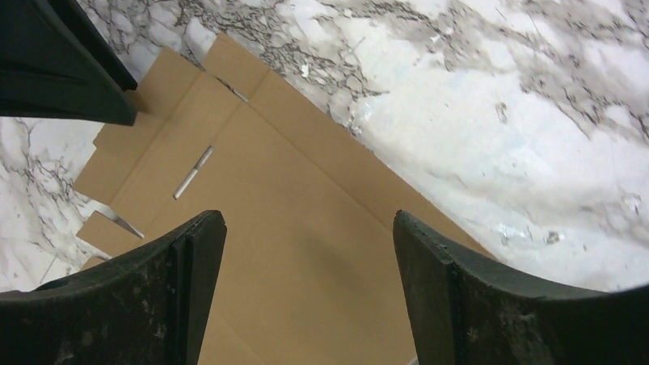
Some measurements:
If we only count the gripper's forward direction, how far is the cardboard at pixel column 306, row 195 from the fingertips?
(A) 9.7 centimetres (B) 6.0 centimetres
(B) 6.0 centimetres
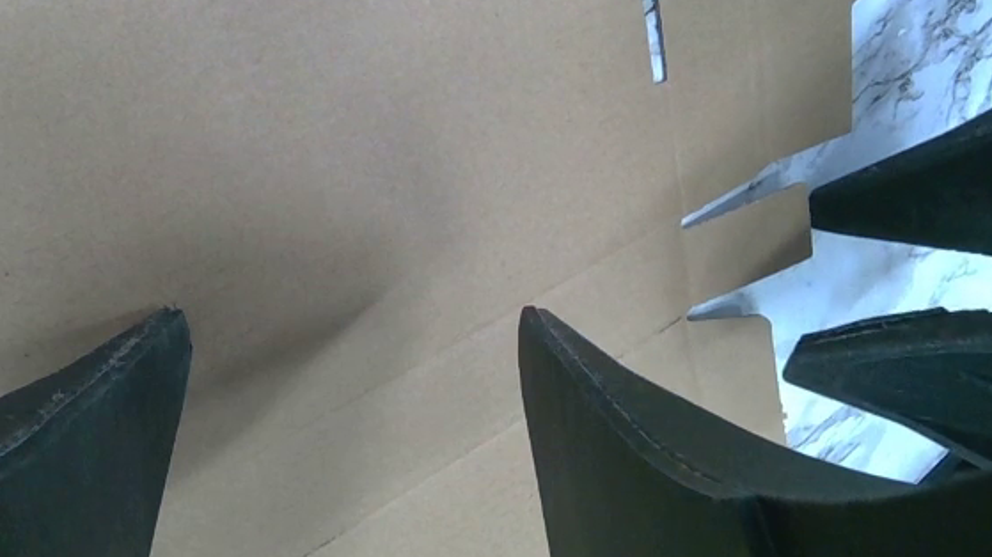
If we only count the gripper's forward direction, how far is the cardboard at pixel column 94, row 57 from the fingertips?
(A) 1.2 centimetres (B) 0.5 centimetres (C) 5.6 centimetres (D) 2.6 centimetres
(D) 2.6 centimetres
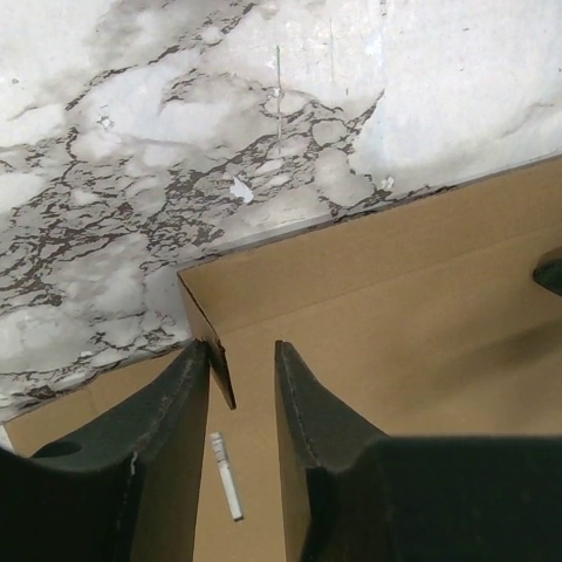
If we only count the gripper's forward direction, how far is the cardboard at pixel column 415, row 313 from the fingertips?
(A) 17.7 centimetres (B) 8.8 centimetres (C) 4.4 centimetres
(C) 4.4 centimetres
